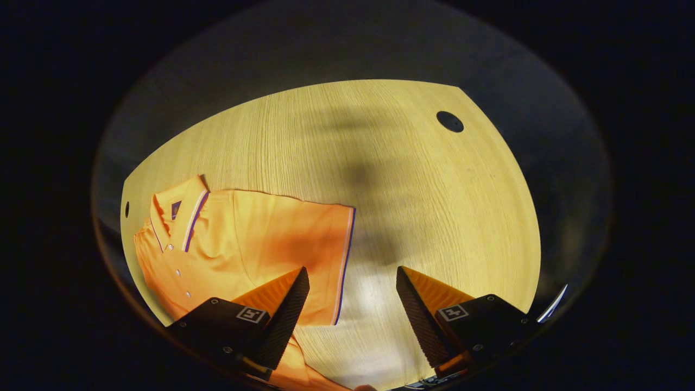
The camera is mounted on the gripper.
> Camera-to-shirt at (233, 245) range?
167 mm
> how far pixel (337, 277) from the shirt at (233, 245)
128 mm
> Let me know the depth of pixel (451, 197).
187 mm
> What distance is there between pixel (312, 88) and pixel (451, 197)?
297 mm
> Could you estimate how far pixel (408, 183) is from the camera?
191 mm
> Depth of pixel (352, 95) from the viewer?
236 mm
> Which one is more distant from the lens: pixel (312, 88) or pixel (267, 182)?
pixel (312, 88)
